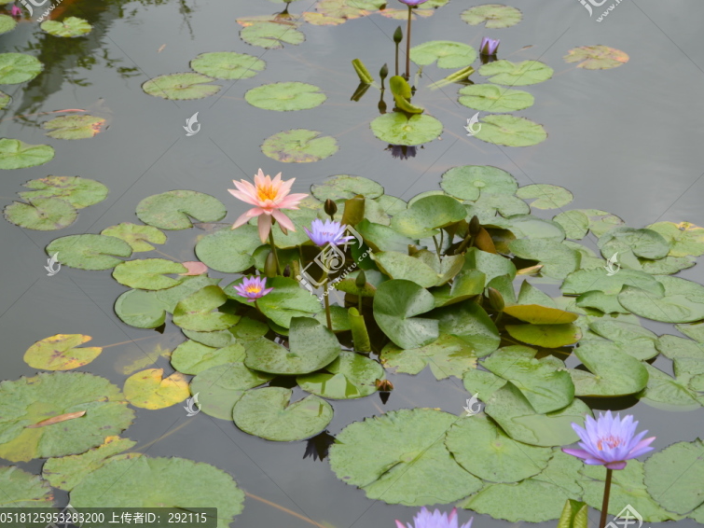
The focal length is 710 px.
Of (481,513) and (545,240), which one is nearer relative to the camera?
(481,513)

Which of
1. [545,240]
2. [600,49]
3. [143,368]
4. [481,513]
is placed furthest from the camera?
[600,49]

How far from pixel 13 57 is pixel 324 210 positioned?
2321 mm

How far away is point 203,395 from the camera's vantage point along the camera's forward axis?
6.59 ft

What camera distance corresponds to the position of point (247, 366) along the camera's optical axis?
208cm

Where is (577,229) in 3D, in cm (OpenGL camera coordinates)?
(85, 13, -267)

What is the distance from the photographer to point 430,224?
99.9 inches

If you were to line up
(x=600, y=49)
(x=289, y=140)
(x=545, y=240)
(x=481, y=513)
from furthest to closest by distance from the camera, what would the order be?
(x=600, y=49) > (x=289, y=140) > (x=545, y=240) > (x=481, y=513)

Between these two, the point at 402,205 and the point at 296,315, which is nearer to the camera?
the point at 296,315

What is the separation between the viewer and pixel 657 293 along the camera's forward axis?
2.38 metres

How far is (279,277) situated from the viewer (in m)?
2.32

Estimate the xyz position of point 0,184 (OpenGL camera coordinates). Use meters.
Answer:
(-1.45, 0.33, -2.87)

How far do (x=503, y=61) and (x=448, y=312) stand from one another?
6.49 feet

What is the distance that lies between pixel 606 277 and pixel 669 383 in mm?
471

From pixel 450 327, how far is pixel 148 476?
102cm

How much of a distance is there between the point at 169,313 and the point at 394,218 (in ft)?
2.87

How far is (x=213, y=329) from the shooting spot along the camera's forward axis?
7.28ft

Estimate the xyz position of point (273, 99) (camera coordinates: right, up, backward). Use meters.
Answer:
(-0.38, 0.79, -3.40)

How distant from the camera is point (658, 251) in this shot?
2549 millimetres

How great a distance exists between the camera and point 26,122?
3.25m

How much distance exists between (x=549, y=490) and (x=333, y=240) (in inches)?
39.3

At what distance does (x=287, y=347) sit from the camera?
2.20 m

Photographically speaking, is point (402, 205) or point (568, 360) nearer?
point (568, 360)
